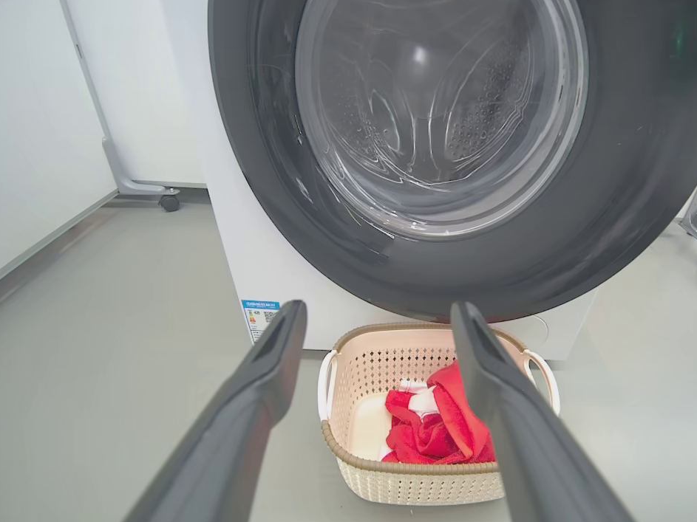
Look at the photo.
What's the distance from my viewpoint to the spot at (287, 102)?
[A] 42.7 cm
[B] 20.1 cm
[A] 42.7 cm
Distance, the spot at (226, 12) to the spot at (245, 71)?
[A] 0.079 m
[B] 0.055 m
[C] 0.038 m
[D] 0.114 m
[B] 0.055 m
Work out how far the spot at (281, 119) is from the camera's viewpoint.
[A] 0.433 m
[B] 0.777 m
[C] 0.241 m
[A] 0.433 m
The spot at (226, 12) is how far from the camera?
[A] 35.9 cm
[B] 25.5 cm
[A] 35.9 cm
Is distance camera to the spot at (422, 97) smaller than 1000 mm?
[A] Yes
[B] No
[A] Yes
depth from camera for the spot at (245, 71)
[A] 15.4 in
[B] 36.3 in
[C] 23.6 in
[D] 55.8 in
[A] 15.4 in
